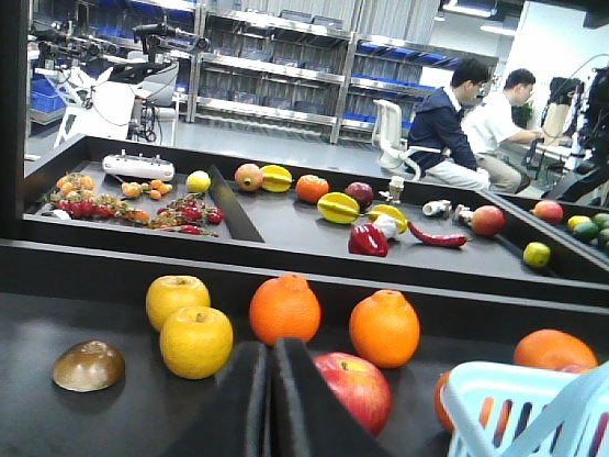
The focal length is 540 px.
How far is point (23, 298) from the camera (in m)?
0.73
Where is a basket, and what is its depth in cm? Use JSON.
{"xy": [481, 379], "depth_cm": 42.9}
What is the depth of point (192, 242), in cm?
85.7
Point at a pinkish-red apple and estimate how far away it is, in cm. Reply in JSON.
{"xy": [354, 387], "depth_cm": 52.1}
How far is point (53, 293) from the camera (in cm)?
74.8
